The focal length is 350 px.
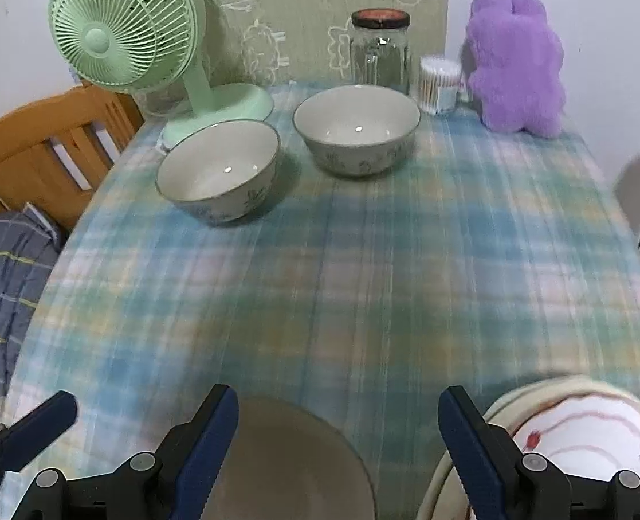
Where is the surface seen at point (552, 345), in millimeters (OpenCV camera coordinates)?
(192, 66, 240)

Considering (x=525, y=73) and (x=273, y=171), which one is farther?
(x=525, y=73)

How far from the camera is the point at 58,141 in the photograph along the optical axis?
637 millimetres

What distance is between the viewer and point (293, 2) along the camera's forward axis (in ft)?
1.403

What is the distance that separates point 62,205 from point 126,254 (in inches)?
27.52

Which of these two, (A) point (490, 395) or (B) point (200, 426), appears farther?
(A) point (490, 395)

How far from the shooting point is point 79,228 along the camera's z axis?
40.2cm

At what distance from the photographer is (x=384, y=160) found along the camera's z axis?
0.328 m

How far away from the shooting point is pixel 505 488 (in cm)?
6.0

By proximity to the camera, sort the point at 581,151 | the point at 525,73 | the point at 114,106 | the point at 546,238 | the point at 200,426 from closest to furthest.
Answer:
the point at 200,426, the point at 546,238, the point at 525,73, the point at 581,151, the point at 114,106

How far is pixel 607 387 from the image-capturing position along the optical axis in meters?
0.172

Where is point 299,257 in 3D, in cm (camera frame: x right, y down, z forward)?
(-1.9, -0.2, 32.2)

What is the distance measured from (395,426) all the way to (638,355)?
244mm

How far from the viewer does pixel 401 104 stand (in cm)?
34.9

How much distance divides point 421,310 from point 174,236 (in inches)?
10.37

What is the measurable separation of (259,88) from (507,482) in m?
0.566

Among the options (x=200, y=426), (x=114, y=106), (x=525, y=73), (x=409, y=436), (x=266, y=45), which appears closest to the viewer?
(x=200, y=426)

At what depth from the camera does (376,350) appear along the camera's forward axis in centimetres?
26.2

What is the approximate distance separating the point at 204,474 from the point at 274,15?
22.50 inches

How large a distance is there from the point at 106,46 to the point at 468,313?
1.483 feet

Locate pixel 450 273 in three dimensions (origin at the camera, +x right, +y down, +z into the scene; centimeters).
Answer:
(11.3, 1.0, 29.3)

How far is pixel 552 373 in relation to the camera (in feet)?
0.745

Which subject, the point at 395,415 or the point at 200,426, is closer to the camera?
the point at 200,426
